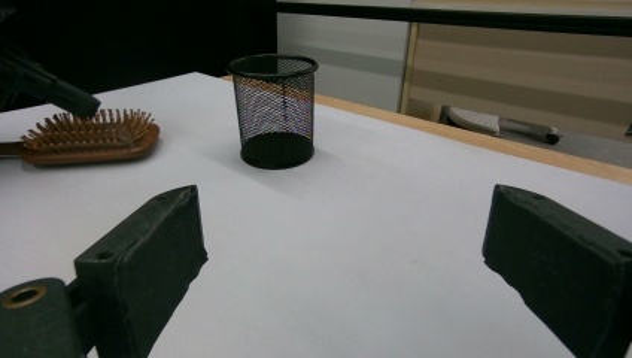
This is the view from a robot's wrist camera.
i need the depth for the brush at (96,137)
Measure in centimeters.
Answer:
It's about 34.9cm away.
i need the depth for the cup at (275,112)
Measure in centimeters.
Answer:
It's about 30.4cm away.
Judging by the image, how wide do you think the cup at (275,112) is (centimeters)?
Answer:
It's about 7.6cm across.
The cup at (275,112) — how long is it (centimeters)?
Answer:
My estimate is 12.7cm.
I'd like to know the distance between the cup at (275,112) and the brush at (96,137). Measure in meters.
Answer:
Close to 0.206m.
